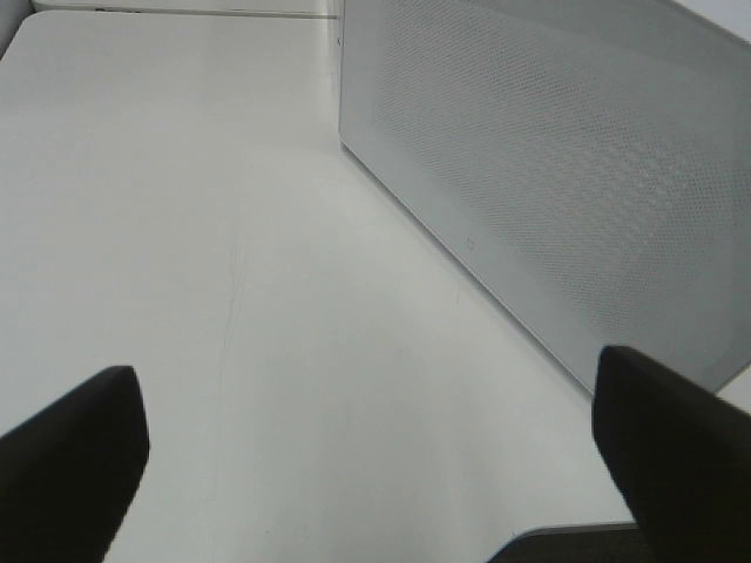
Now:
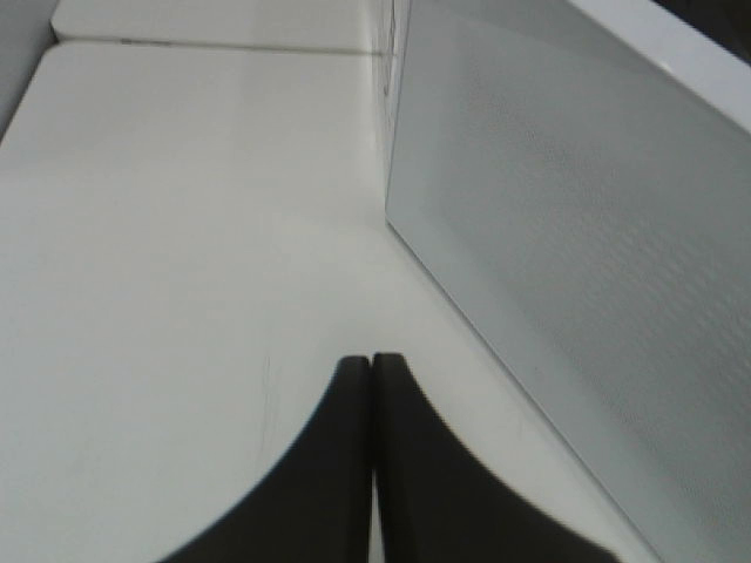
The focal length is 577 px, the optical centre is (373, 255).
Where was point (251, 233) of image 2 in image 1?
[218, 159]
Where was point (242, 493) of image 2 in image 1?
[214, 355]
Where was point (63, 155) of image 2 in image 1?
[44, 100]
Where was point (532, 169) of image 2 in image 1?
[449, 46]
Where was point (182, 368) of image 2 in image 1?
[158, 263]
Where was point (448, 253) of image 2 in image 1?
[393, 157]
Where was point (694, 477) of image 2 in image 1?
[591, 289]
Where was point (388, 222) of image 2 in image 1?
[342, 143]
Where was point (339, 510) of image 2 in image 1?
on the gripper
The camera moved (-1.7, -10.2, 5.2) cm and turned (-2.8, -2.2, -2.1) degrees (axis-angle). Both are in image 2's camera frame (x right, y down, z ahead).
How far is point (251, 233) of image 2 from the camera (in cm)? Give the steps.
Same point in image 1: (218, 159)
Lens distortion: small
Corrected for the turn = (218, 159) rotated by (2.8, 2.2, 2.1) degrees = (244, 126)
Disparity in y = 126 − 233 = -107 px
Pixels from centre = 126 − 255 = -129 px
Depth = (focal length × move down − pixels from centre × move ahead) / disparity = (577 × (-10.2) − (-129) × 5.2) / (-107) = (-5885.4 − (-670.8)) / (-107) = -5214.6 / (-107) = 48.7 cm
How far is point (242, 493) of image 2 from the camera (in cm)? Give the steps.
Same point in image 1: (214, 355)
Lens distortion: small
Corrected for the turn = (214, 355) rotated by (2.8, 2.2, 2.1) degrees = (236, 320)
Disparity in y = 320 − 493 = -173 px
Pixels from centre = 320 − 255 = 65 px
Depth = (focal length × move down − pixels from centre × move ahead) / disparity = (577 × (-10.2) − 65 × 5.2) / (-173) = (-5885.4 − 338) / (-173) = -6223.4 / (-173) = 36.0 cm
